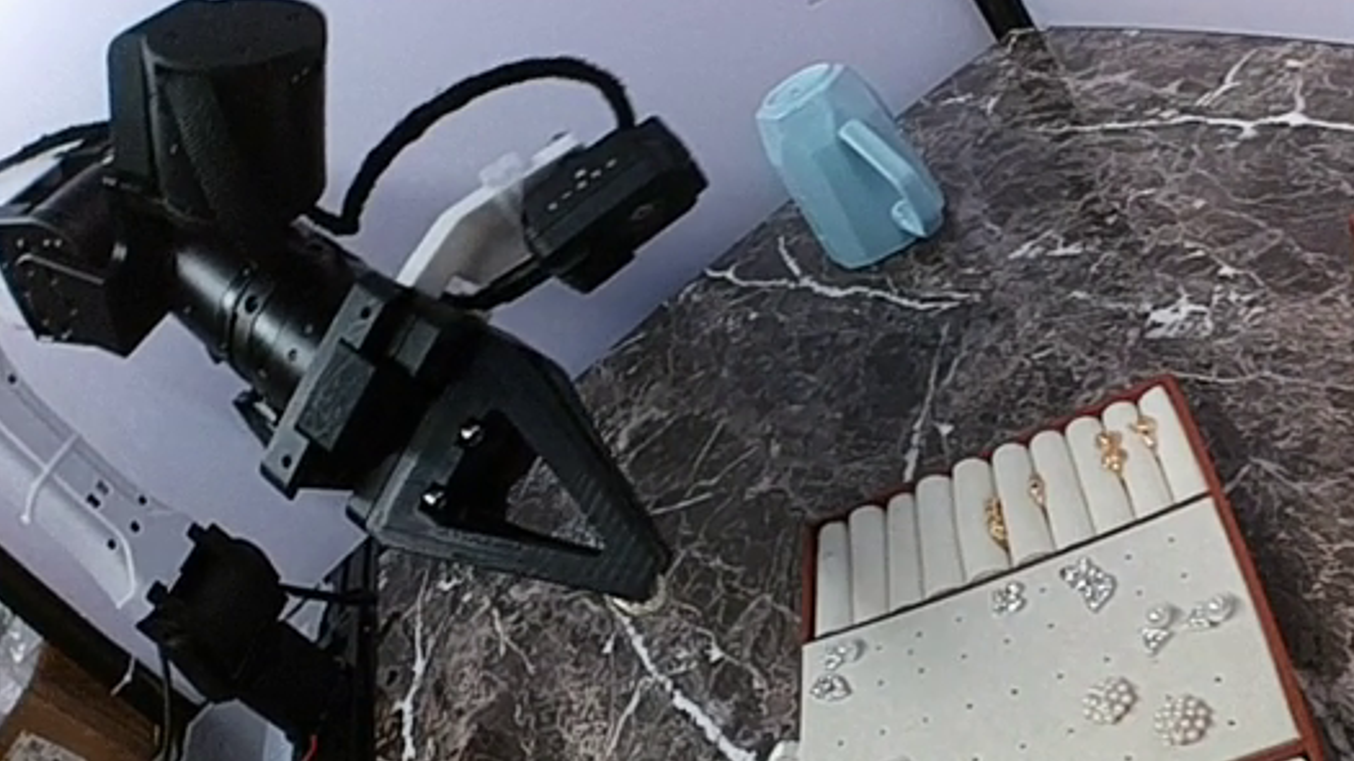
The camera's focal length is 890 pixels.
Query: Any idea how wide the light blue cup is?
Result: About 74 mm, judging by the image.
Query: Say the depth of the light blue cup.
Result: Roughly 499 mm from the viewpoint.
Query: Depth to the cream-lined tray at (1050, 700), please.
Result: Its depth is about 239 mm.
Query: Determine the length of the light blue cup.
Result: Around 120 mm long.
